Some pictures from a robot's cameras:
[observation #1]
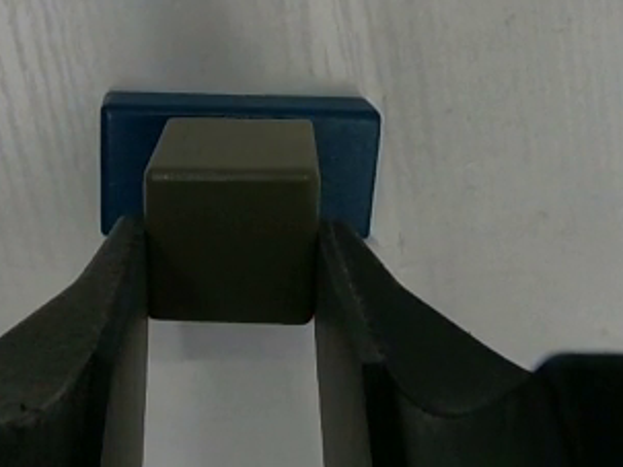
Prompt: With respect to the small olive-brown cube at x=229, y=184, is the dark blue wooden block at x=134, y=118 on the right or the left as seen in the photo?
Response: left

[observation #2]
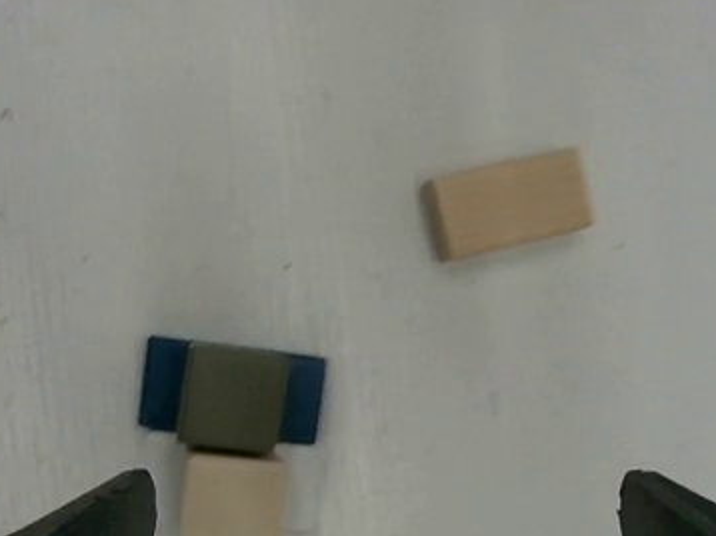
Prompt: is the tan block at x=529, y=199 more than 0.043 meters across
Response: no

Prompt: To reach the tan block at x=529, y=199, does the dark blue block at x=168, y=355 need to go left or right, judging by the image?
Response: right

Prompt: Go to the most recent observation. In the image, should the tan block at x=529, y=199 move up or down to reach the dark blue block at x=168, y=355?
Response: down

